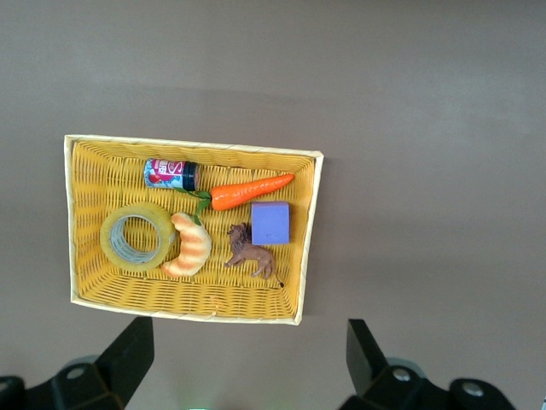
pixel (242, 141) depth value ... 562 mm
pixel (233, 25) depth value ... 527 mm
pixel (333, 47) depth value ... 538 mm
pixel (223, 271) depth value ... 600 mm
